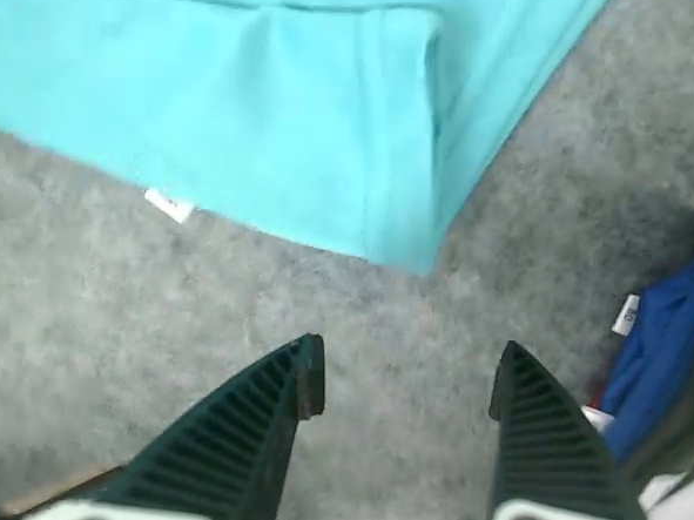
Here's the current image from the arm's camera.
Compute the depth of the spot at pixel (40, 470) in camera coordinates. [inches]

8.3

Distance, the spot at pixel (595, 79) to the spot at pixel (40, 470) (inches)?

9.5

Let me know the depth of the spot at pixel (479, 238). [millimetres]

171

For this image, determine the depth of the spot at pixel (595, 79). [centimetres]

15.2

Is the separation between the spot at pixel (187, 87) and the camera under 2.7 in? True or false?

false

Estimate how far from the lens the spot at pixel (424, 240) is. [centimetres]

16.8

